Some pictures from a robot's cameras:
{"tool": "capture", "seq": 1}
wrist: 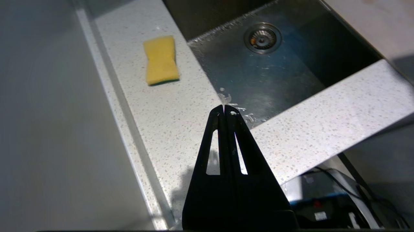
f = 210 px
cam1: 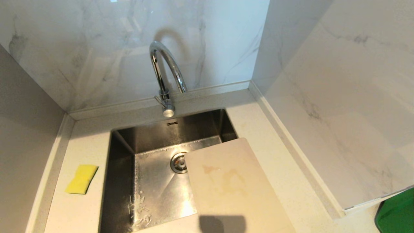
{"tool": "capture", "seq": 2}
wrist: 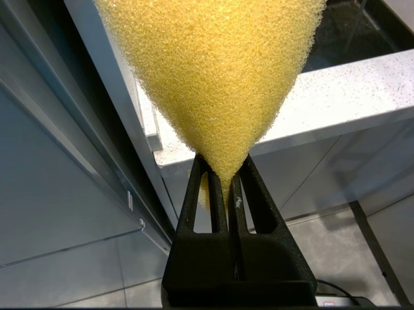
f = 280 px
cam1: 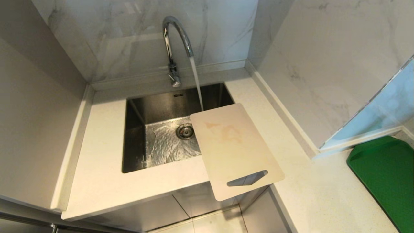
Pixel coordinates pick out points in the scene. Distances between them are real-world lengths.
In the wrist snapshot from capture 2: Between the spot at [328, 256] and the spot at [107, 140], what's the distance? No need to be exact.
104 centimetres
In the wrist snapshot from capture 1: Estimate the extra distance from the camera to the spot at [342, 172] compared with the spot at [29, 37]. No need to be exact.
59 centimetres
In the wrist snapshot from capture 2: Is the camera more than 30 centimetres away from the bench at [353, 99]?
Yes
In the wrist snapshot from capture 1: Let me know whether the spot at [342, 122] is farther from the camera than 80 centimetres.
No
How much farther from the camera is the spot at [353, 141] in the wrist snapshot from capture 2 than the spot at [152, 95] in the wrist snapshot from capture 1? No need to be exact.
9 centimetres
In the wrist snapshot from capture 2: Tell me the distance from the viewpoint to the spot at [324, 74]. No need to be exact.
43 centimetres
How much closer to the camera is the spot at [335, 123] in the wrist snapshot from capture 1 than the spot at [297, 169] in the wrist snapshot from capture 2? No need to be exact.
20 centimetres
